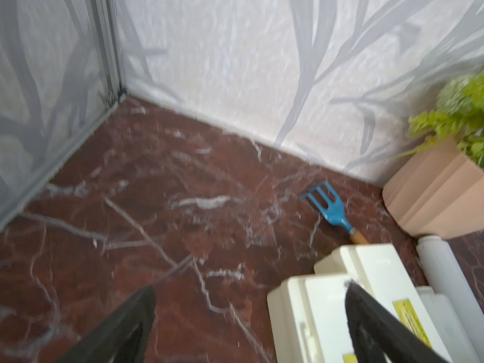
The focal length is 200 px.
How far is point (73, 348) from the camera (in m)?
0.062
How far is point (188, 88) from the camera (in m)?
0.452
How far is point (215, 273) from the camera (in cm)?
28.8
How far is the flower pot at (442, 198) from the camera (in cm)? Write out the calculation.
Actual size: about 17.2 cm
Edges: (449, 140), (470, 232)
Size in pixels = sqrt((470 - 449)^2 + (232 - 140)^2) = 94 px
Depth = focal length * actual size / size in pixels = 200 * 17.2 / 94 = 36.6 cm
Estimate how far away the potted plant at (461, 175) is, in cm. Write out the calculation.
Actual size: about 27.9 cm
Edges: (461, 76), (461, 234)
Size in pixels = 234 - 76 = 158 px
Depth = focal length * actual size / size in pixels = 200 * 27.9 / 158 = 35.3 cm
